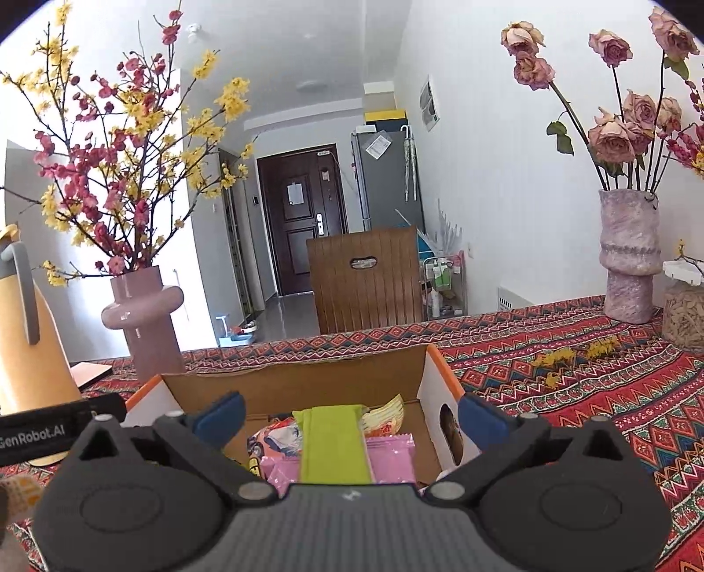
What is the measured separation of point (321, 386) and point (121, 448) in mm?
289

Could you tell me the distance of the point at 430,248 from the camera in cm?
222.3

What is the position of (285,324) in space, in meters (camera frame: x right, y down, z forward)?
(-0.715, 0.069, 3.440)

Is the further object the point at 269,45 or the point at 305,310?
the point at 305,310

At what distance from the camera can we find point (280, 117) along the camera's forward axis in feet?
12.293

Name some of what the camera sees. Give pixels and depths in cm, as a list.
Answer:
- green snack packet (331, 444): 17.3 cm
- dark door (303, 229): 465.8 cm
- red patterned cloth (594, 395): 28.1 cm

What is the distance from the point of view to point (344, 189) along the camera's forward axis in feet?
14.607

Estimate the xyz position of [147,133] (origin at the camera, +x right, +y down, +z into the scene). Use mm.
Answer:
(-306, -273, 357)

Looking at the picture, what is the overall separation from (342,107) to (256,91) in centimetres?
118.3

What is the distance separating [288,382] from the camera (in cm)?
34.6

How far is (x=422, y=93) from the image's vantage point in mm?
1917

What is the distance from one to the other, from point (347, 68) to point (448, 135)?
6.247ft

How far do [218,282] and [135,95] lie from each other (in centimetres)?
267.2

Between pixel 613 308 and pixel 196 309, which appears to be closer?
pixel 613 308

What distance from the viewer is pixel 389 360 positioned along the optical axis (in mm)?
337

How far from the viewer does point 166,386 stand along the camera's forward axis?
1.144 feet

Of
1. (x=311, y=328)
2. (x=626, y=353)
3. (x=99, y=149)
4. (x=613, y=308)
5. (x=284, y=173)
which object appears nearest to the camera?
(x=99, y=149)

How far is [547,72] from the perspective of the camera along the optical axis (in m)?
0.332
